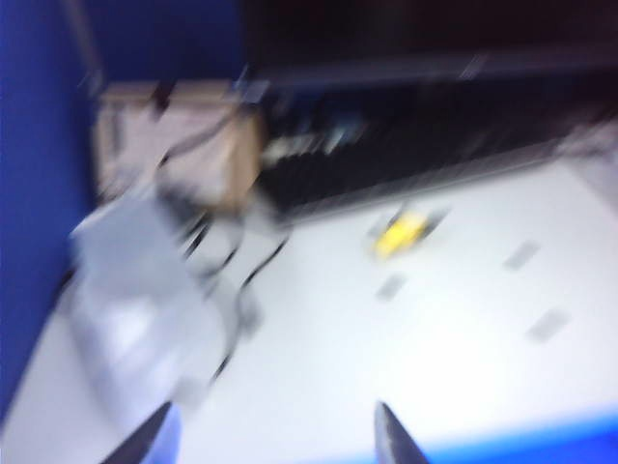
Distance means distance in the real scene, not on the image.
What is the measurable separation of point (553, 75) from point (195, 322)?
77.5 centimetres

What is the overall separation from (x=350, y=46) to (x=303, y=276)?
1.034 feet

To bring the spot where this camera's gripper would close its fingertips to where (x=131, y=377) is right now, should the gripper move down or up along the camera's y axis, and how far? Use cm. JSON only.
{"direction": "down", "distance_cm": 6.6}

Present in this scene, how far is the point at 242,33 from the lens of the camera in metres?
0.540

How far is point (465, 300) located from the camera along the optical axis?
16.92 inches

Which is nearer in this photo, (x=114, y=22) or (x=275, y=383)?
(x=275, y=383)

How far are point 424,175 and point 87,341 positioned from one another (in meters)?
0.434

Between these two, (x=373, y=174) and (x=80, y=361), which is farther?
(x=373, y=174)

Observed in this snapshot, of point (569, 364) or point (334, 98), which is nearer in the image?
point (569, 364)

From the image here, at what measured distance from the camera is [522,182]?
0.624m

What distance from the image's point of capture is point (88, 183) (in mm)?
561

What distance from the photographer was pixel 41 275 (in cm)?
42.2

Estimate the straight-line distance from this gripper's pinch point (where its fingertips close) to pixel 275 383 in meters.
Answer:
0.278

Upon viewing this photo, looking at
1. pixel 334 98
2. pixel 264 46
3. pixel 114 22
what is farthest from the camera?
pixel 334 98

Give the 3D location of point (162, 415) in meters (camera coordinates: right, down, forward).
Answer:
(-0.031, 0.037, 0.089)

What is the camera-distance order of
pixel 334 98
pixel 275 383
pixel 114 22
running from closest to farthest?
1. pixel 275 383
2. pixel 114 22
3. pixel 334 98

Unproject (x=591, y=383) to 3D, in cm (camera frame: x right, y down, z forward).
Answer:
(21.5, 11.8, 34.5)

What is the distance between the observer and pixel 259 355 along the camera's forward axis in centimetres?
38.3

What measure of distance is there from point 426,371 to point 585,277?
21.6 centimetres

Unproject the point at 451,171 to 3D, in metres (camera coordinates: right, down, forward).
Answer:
(0.182, -0.084, 0.597)

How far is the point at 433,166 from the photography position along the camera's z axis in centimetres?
60.2

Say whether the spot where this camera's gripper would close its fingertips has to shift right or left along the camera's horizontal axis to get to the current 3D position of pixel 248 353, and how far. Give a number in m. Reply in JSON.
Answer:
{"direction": "left", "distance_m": 0.051}

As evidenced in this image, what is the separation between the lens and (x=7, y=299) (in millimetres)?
362

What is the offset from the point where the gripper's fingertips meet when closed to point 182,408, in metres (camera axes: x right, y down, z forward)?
(-0.096, 0.098, 0.248)

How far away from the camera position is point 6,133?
38.8 cm

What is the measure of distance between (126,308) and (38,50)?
0.957 feet

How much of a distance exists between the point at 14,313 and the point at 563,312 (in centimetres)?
48.5
